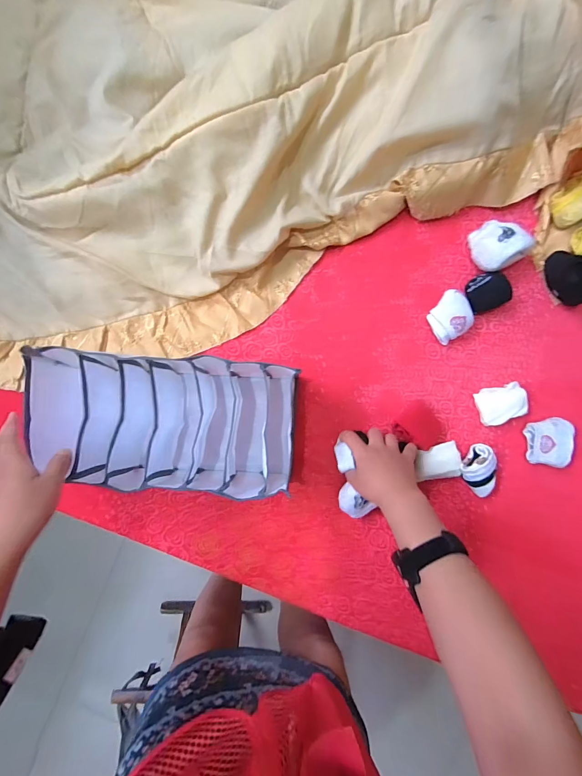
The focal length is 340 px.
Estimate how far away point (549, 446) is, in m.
0.53
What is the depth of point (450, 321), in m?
0.52
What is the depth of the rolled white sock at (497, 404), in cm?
55.0
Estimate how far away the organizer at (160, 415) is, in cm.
50.4
